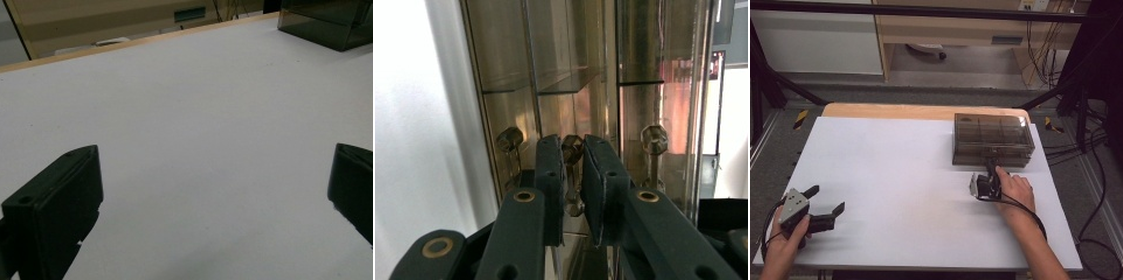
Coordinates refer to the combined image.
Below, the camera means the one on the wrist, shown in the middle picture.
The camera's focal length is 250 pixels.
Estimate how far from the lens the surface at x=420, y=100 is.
About 93 mm.
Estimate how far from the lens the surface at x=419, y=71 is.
About 93 mm.
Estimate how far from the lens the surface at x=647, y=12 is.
About 97 mm.
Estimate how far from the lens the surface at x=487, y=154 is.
About 136 mm.
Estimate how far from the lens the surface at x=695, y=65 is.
About 98 mm.
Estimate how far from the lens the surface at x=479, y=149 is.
About 129 mm.
